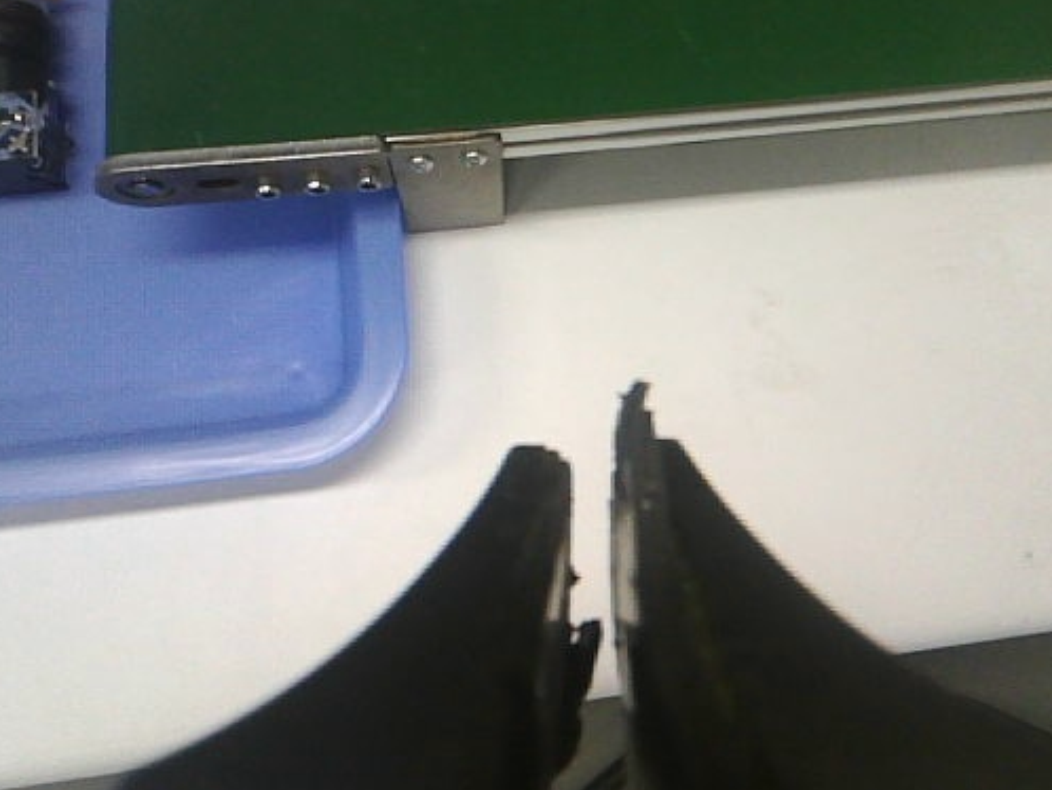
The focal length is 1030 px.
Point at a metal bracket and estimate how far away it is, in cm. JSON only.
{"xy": [451, 174], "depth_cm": 31.7}
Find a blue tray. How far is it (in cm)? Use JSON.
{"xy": [117, 353], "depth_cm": 33.6}
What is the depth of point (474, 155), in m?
0.31
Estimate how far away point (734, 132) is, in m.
0.32
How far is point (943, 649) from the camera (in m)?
0.33
